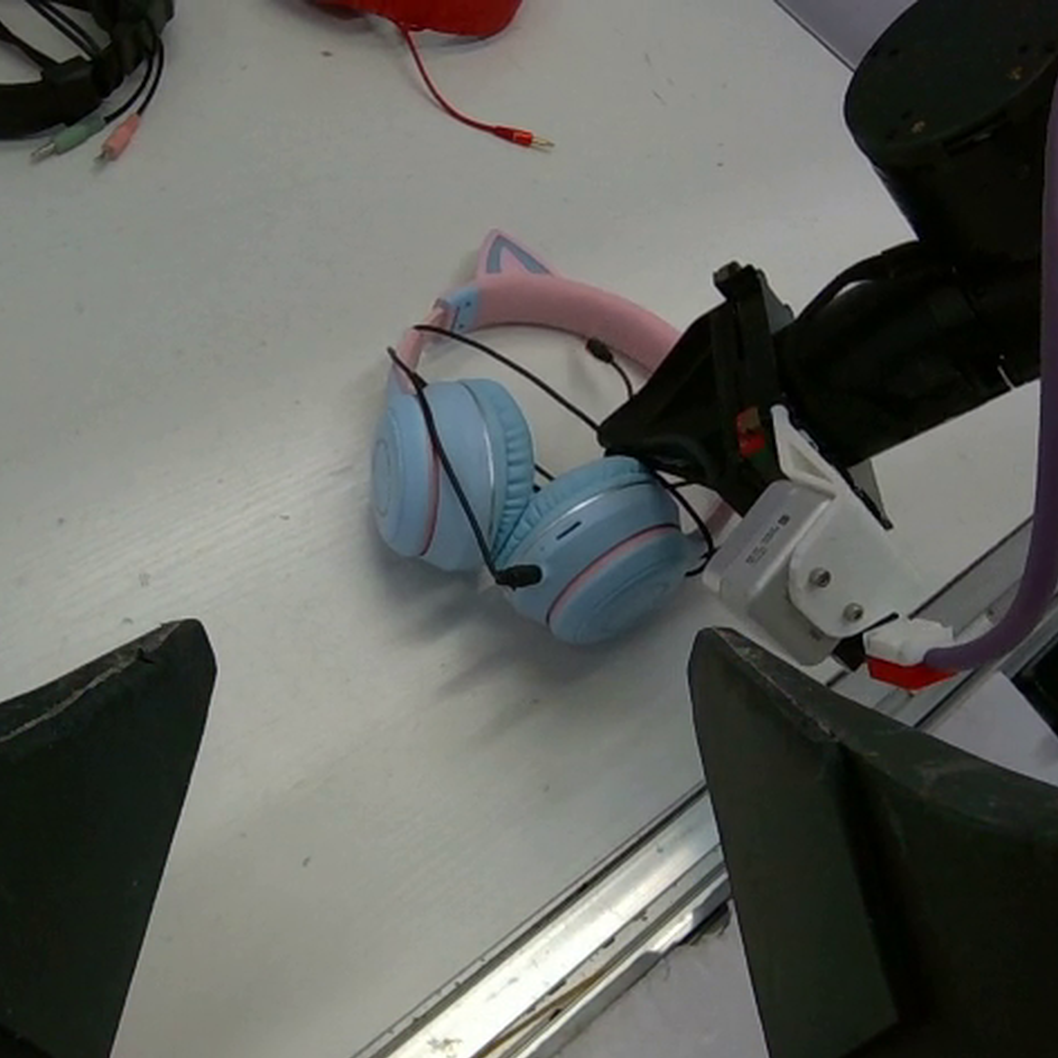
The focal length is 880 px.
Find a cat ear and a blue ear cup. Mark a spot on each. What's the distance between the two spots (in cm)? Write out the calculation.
Cat ear: at (503, 256), depth ≈ 48.3 cm
Blue ear cup: at (601, 536), depth ≈ 34.3 cm
Difference in the image plane ≈ 15.9 cm
Depth difference = 48.3 − 34.3 = 14.0 cm
Distance = √(difference in the image plane² + depth difference²) = √(15.9² + 14.0²) = 21.2 cm
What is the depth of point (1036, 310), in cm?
25.9
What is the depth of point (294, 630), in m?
0.377
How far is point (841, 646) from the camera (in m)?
0.266
